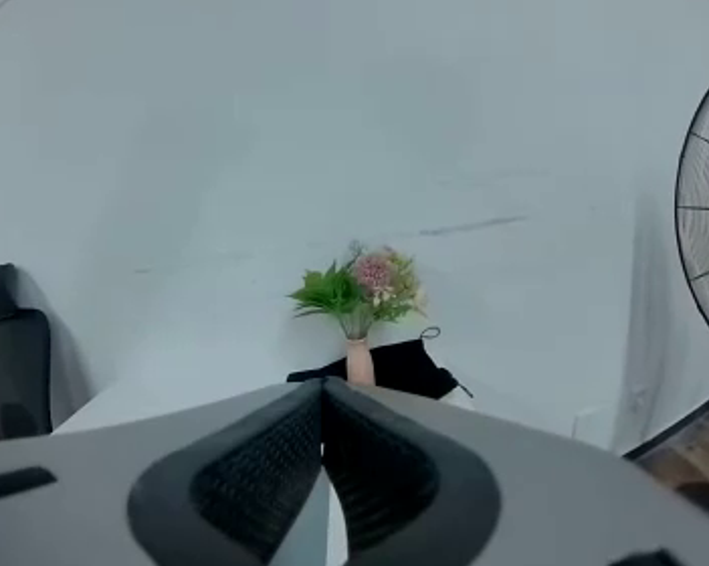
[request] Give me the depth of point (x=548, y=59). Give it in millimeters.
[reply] 605
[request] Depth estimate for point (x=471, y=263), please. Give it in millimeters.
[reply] 714
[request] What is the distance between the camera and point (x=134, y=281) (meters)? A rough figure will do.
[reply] 0.67
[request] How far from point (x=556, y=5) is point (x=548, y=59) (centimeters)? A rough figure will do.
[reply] 20
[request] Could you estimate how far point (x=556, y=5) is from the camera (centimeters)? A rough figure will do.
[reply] 57
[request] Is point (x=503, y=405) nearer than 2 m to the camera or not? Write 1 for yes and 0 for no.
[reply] 1
